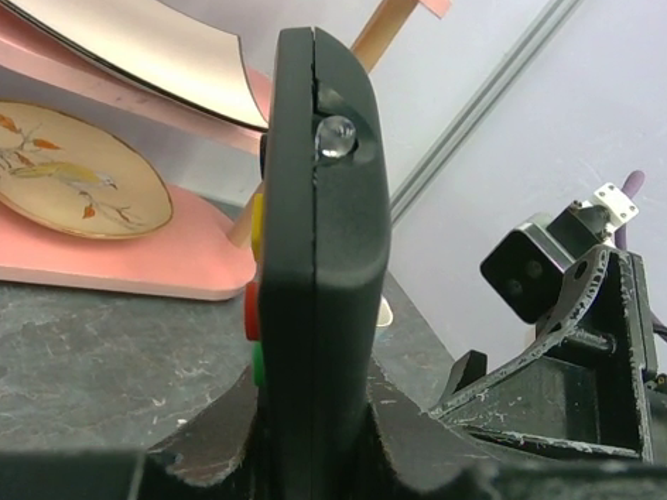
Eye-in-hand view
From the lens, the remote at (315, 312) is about 2.5 inches away.
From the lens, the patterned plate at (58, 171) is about 20.6 inches away.
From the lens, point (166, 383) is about 17.9 inches away.
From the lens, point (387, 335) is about 30.1 inches away.
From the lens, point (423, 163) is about 38.1 inches away.
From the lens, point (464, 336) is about 34.3 inches away.
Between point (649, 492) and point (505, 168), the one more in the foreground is point (649, 492).
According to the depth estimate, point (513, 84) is 35.3 inches from the camera.
